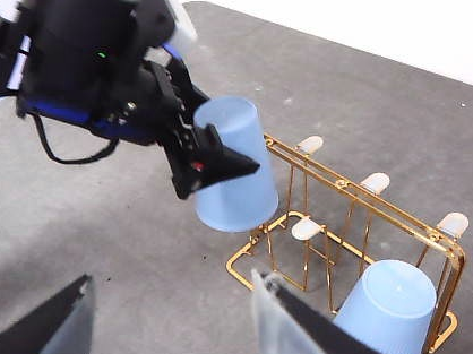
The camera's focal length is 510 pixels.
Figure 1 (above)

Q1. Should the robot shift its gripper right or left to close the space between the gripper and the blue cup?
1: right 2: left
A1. 1

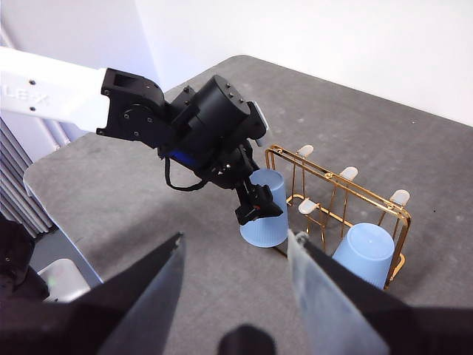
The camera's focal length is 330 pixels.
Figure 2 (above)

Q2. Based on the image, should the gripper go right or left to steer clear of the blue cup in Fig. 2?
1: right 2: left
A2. 2

